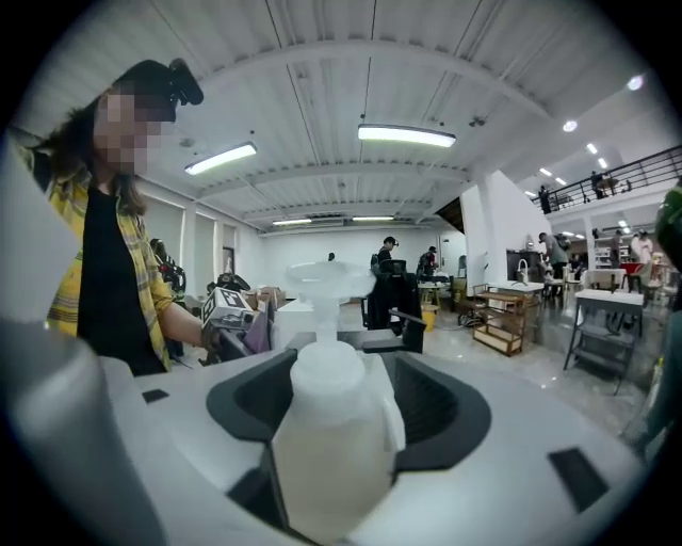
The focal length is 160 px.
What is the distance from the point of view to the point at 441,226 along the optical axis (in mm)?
4798

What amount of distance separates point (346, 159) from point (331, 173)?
0.362 m

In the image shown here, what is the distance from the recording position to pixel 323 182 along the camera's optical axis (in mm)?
3241

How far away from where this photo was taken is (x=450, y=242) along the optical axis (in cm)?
478.7

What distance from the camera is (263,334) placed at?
22.7 centimetres

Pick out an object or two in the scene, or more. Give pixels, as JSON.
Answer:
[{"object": "dispenser", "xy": [331, 428]}]

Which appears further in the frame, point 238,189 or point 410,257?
point 410,257

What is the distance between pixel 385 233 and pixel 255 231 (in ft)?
14.600

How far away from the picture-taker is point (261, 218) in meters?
4.451

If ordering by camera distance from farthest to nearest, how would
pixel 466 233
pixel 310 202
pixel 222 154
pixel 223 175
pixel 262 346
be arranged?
1. pixel 310 202
2. pixel 466 233
3. pixel 223 175
4. pixel 222 154
5. pixel 262 346

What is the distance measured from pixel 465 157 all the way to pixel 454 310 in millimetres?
3324

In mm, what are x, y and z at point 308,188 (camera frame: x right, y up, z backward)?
(-841, 2006, -3407)

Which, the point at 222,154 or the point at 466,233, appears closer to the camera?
the point at 222,154

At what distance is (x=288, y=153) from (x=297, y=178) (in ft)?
1.835

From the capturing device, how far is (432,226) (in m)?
4.824

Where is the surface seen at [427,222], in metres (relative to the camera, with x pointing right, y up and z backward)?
(2.727, 1.735, -4.820)

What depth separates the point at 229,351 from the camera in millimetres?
217

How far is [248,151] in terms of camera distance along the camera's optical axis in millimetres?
1590
